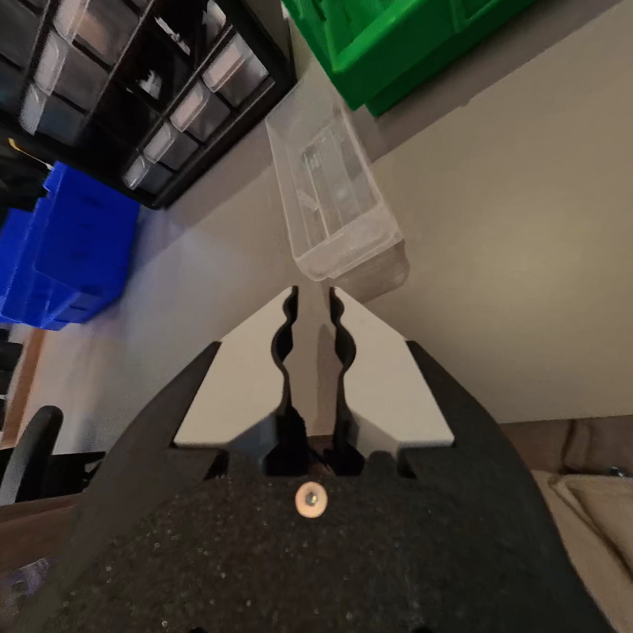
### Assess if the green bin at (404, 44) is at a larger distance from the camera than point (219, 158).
no

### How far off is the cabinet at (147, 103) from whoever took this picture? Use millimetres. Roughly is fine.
about 274 millimetres

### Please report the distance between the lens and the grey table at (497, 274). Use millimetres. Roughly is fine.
about 125 millimetres

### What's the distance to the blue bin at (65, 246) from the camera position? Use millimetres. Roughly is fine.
about 361 millimetres

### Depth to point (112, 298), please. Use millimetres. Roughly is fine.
about 412 millimetres

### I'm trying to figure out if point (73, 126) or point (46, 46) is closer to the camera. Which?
point (46, 46)

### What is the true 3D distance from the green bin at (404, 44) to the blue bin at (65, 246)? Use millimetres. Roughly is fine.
about 449 millimetres

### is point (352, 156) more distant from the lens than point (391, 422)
yes

